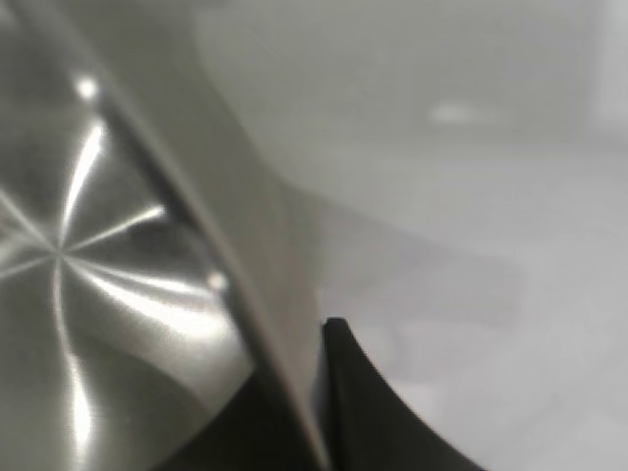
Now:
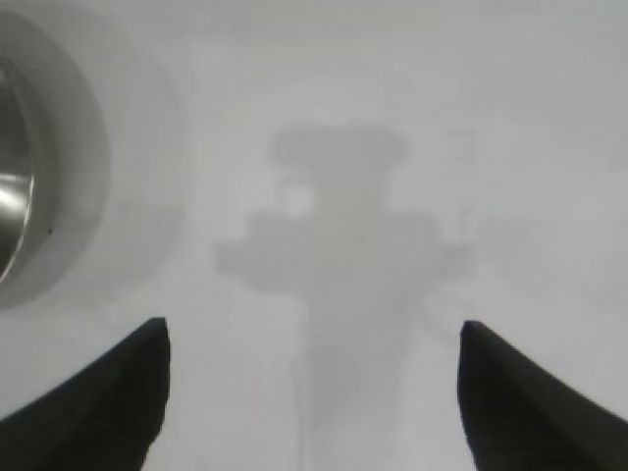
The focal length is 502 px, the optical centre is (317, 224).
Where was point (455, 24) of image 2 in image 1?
out of view
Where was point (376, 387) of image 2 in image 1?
out of view
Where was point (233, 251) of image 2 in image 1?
out of view
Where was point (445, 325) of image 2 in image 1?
out of view
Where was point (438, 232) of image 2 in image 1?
out of view
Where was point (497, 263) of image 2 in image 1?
out of view
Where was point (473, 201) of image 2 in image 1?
out of view
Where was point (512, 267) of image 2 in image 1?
out of view
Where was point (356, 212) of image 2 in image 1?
out of view
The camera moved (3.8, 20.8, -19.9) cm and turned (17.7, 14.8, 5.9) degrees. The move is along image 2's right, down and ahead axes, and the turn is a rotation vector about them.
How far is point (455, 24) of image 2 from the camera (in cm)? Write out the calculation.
Same point in image 1: out of view, so can't triangulate
Estimated depth ≈ 37.4 cm
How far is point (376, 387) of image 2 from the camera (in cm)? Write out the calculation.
Same point in image 1: out of view, so can't triangulate
Estimated depth ≈ 38.2 cm
